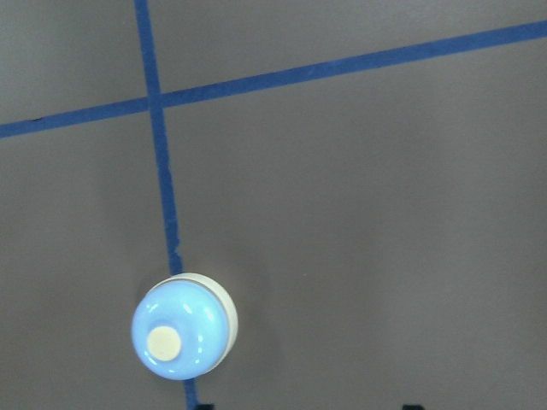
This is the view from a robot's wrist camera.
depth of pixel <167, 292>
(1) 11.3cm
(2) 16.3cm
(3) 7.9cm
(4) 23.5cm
4

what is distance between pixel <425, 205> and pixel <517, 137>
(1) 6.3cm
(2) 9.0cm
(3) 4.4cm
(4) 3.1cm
1

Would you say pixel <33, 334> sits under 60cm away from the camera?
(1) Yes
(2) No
1

